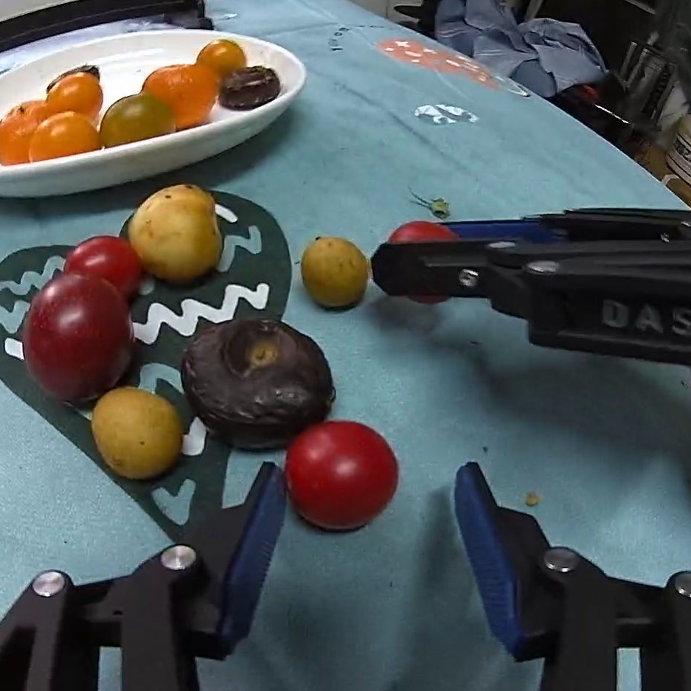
Question: If the red tomato at (341,469) tows the orange at (66,133) behind it, which way is the pair heading in the image, right or left?
A. left
B. right
Answer: B

Question: Pulling a blind down over this picture from the top, which disappears first: the orange at (66,133) or the red tomato at (341,469)?
A. the red tomato
B. the orange
Answer: B

Question: If the screen darkens row by row starting at the top, which of the dark red fruit at (108,256) or the orange at (66,133) goes dark first?
A. the dark red fruit
B. the orange
Answer: B

Question: If the red tomato at (341,469) is pushed straight away from the dark red fruit at (108,256), which way does the red tomato at (341,469) slide in the image, left or right?
A. right
B. left
Answer: A

Question: If the image is covered over from the top downward, is the dark red fruit at (108,256) hidden before the red tomato at (341,469)?
A. yes
B. no
Answer: A

